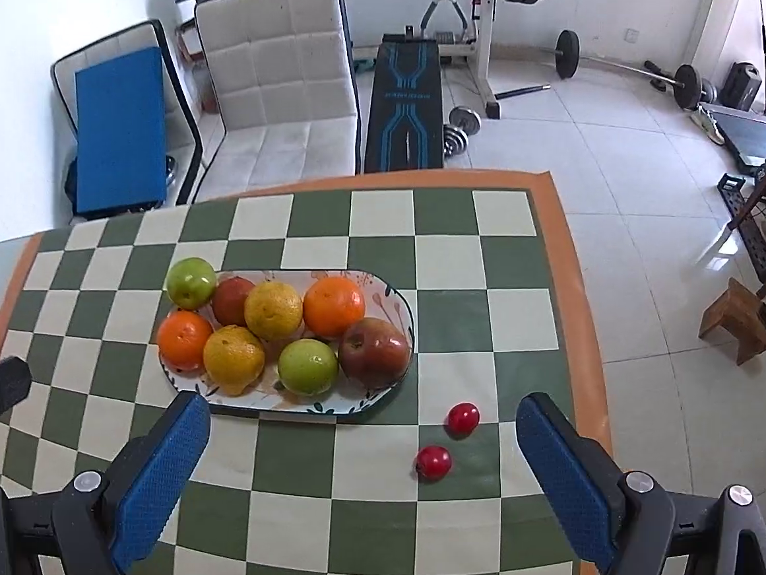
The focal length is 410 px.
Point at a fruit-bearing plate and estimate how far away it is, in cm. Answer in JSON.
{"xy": [266, 395], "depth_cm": 39.1}
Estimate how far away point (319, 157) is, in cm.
102.5
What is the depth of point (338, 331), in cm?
39.2
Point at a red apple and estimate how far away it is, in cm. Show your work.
Location: (373, 348)
Edge pixels: (343, 334), (404, 372)
Apparent size = sqrt((404 - 343)^2 + (372 - 334)^2) = 72 px
True size ≈ 6.5 cm
Distance from the camera = focal length * true size / apparent size = 410 * 6.5 / 72 = 37.0 cm
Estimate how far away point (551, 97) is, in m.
1.80
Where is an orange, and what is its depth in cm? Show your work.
Location: (332, 303)
Edge pixels: (307, 327), (356, 284)
Apparent size = sqrt((356 - 307)^2 + (327 - 284)^2) = 65 px
True size ≈ 6.4 cm
Distance from the camera = focal length * true size / apparent size = 410 * 6.4 / 65 = 40.4 cm
